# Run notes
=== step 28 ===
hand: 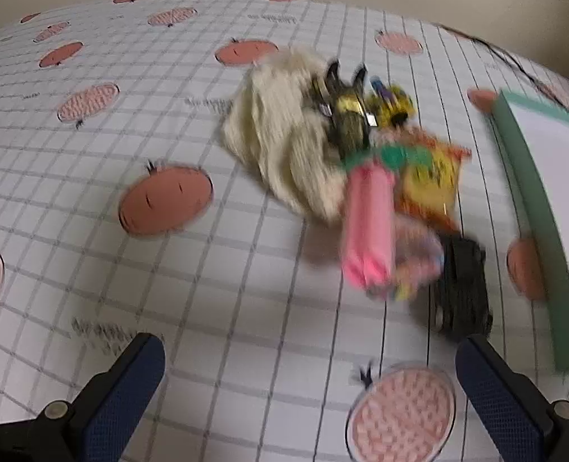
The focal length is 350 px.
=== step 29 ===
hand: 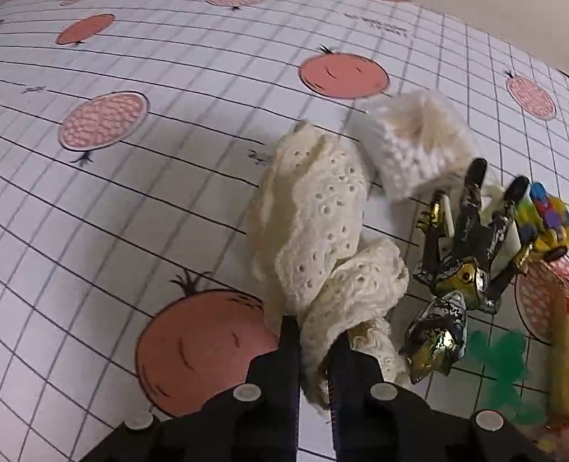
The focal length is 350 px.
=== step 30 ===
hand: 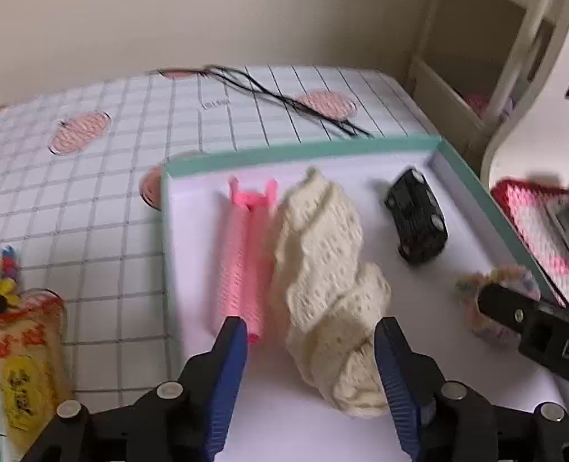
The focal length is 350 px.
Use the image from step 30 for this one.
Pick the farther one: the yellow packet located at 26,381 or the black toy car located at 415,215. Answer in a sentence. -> My answer is the black toy car.
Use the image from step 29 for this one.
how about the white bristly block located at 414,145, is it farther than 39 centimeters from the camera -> No.
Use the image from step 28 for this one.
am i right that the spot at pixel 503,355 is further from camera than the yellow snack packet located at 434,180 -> No.
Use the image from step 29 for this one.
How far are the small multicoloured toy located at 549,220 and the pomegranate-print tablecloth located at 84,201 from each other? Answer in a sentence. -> They're about 27.0 centimeters apart.
